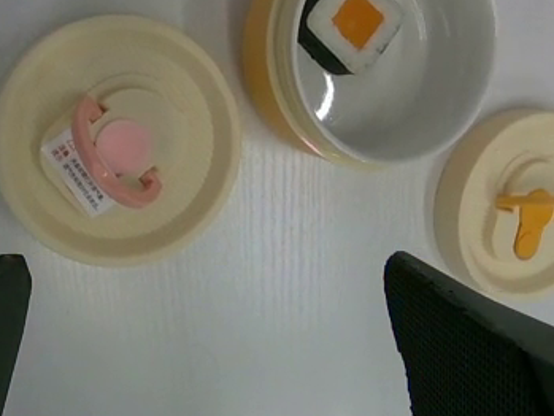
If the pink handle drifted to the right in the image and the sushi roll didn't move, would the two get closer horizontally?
yes
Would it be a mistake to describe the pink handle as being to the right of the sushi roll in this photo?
yes
